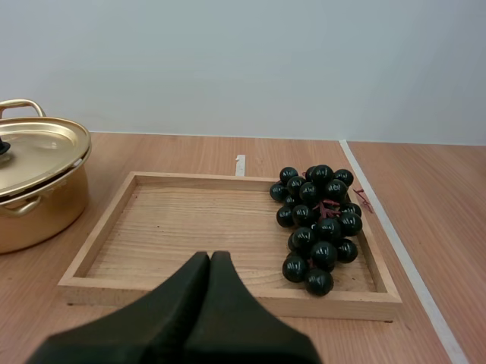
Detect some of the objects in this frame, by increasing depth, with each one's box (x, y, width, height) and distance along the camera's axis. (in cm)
gold metal pot: [0, 99, 91, 154]; 24.5 cm
dark grape bunch: [270, 165, 92, 132]; 28.4 cm
wooden tray: [59, 172, 342, 149]; 30.3 cm

